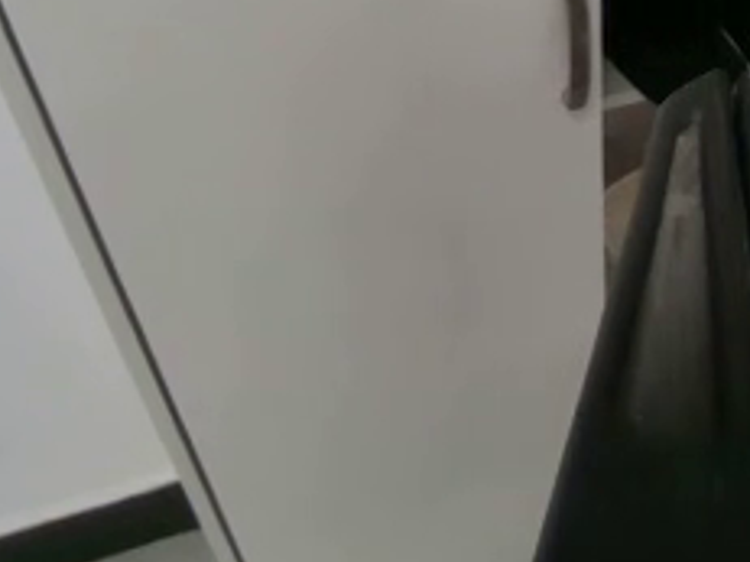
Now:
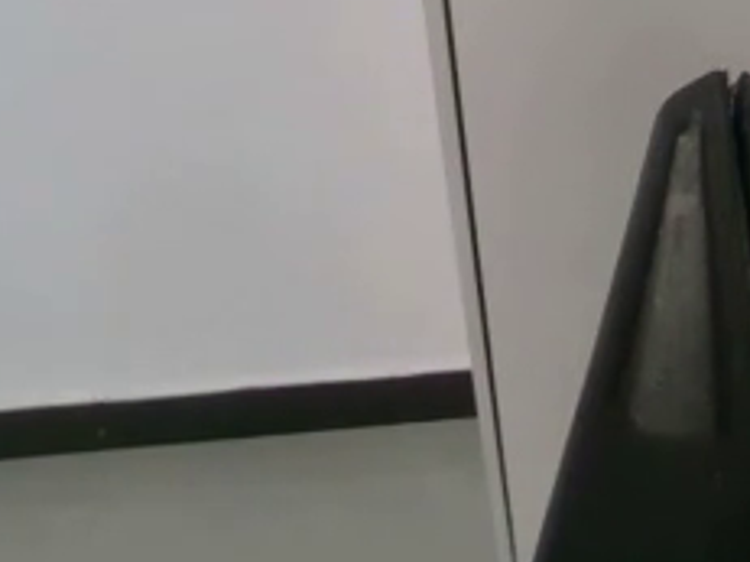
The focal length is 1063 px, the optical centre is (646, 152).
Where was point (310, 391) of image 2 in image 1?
[29, 539]
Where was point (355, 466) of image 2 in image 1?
out of view
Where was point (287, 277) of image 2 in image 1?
out of view
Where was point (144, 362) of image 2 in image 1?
out of view
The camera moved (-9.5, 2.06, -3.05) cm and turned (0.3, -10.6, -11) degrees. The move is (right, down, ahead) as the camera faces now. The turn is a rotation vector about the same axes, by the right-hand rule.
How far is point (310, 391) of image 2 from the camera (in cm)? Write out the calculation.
In image 1: (29, 539)
Lens distortion: too large to triangulate
Depth ≈ 110.1 cm
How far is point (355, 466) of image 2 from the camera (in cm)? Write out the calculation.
In image 1: out of view, so can't triangulate
Depth ≈ 110.5 cm
